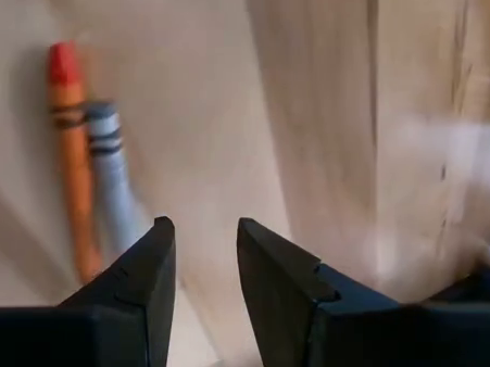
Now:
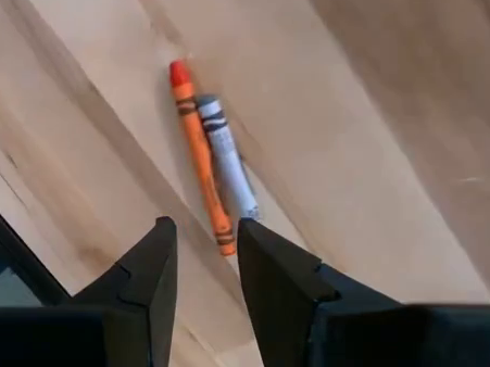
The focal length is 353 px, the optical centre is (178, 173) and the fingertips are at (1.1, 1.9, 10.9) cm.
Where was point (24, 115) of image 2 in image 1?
out of view
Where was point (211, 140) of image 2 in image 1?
[97, 168]
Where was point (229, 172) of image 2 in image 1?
[116, 210]
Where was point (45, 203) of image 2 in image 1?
out of view
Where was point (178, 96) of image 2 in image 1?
[58, 100]
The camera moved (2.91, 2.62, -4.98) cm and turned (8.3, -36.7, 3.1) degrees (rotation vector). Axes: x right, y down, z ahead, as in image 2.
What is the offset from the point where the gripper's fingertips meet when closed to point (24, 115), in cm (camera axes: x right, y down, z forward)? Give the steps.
Same point in image 1: out of view, so can't triangulate
Estimated depth ≈ 17.0 cm
Right of the camera = (x - centre x) * depth / focal length = (24 - 178) * 17.0 / 353 = -7.4 cm
Down from the camera = (y - centre y) * depth / focal length = (115 - 173) * 17.0 / 353 = -2.8 cm
Offset = (right, down, depth) - fingertips = (-7.4, -2.8, 17.0) - (1.1, 1.9, 10.9) = (-8.5, -4.7, 6.1) cm
If I closed now, would that point be between the fingertips? no
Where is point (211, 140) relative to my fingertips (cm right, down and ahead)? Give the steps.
Same point in image 1: (97, 168)
Lens distortion: small
Corrected for the turn = (97, 168) rotated by (-8.3, 36.7, -3.1) degrees = (336, 221)
Shift in x = 336 - 211 = 125 px
Pixels from centre = 336 - 178 = 158 px
Depth = (focal length * move right - pixels from centre * move ahead) / shift = (353 * 2.91 - 158 * (-4.98)) / 125 = (1027.23 - (-786.84)) / 125 = 1814.07 / 125 = 14.5 cm
Right of the camera = (x - centre x) * depth / focal length = (211 - 178) * 14.5 / 353 = 1.4 cm
Down from the camera = (y - centre y) * depth / focal length = (140 - 173) * 14.5 / 353 = -1.4 cm
Offset = (right, down, depth) - fingertips = (1.4, -1.4, 14.5) - (1.1, 1.9, 10.9) = (0.3, -3.3, 3.6) cm
If I closed now, would that point be between the fingertips? no
